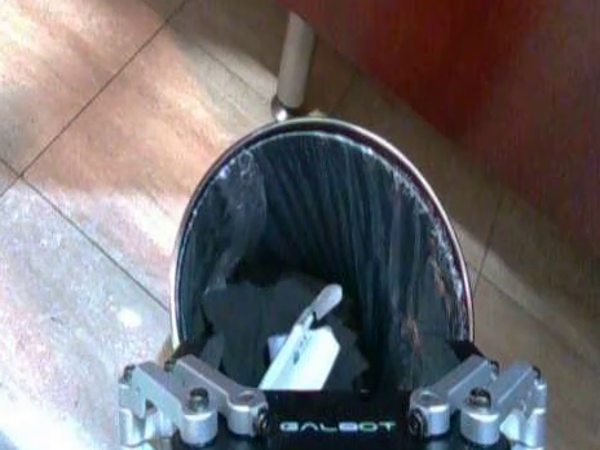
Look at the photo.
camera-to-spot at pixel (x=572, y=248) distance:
71 cm
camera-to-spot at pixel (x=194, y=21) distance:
74 cm
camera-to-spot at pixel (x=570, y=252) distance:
71 cm
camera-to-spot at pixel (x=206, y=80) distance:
70 cm
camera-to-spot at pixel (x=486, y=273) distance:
67 cm
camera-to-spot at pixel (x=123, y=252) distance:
57 cm
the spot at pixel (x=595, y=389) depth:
63 cm
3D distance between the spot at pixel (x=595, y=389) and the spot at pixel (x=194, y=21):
79 cm
